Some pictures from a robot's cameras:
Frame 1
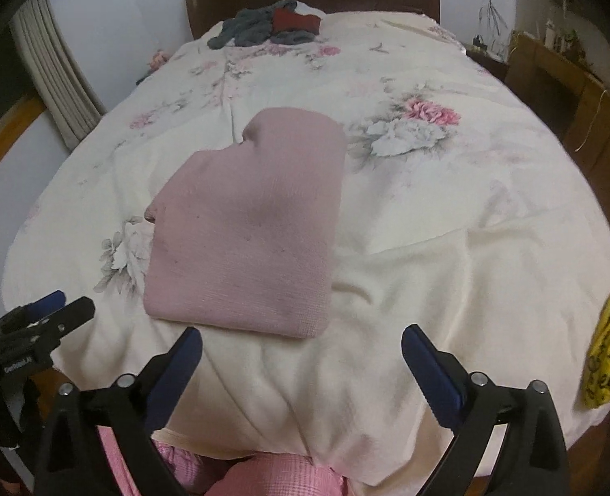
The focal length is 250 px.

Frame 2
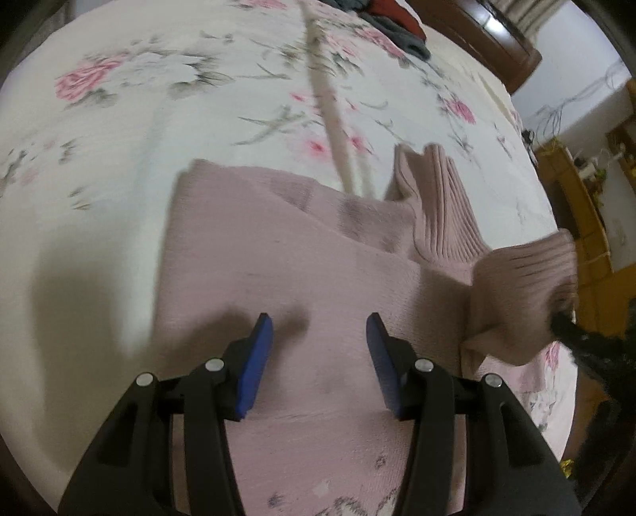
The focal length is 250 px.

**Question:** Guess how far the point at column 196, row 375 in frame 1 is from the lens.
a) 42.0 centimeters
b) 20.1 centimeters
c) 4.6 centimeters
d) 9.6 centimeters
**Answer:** b

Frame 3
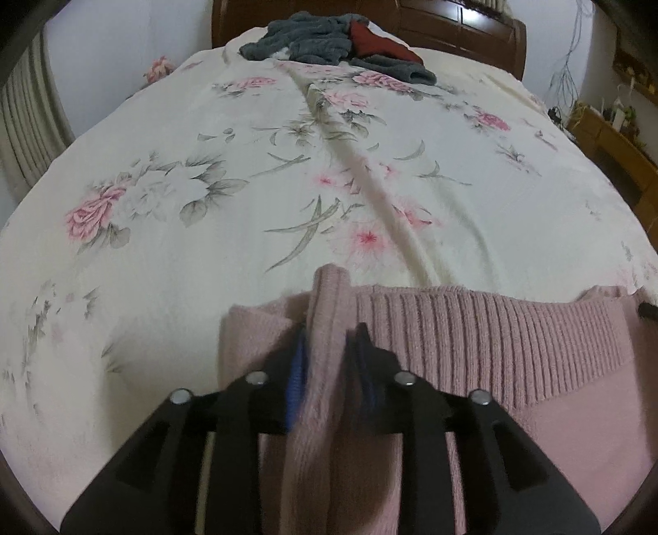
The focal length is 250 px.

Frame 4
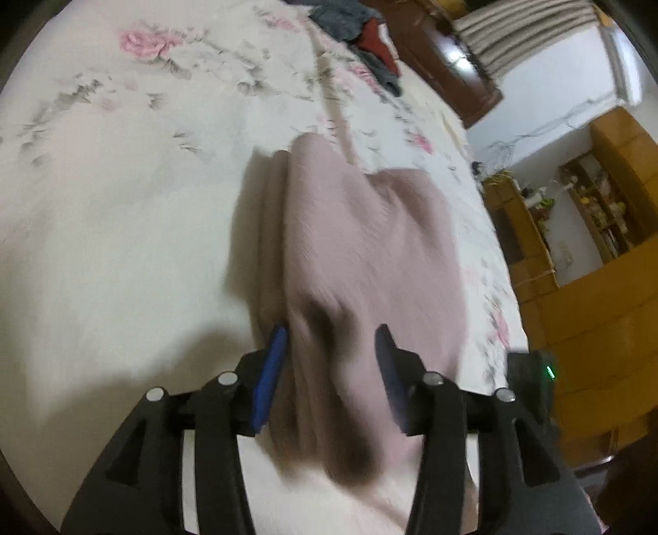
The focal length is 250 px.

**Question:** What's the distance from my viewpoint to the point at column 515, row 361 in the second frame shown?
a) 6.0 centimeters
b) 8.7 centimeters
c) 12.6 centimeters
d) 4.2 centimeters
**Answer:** c

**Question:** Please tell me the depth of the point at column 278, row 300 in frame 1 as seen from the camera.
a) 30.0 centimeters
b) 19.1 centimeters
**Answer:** b

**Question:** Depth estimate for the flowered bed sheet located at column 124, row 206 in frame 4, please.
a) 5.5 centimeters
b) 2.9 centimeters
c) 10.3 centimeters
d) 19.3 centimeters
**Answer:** c

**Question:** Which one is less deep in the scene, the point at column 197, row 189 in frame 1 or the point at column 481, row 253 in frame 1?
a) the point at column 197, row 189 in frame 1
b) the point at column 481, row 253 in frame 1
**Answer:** b

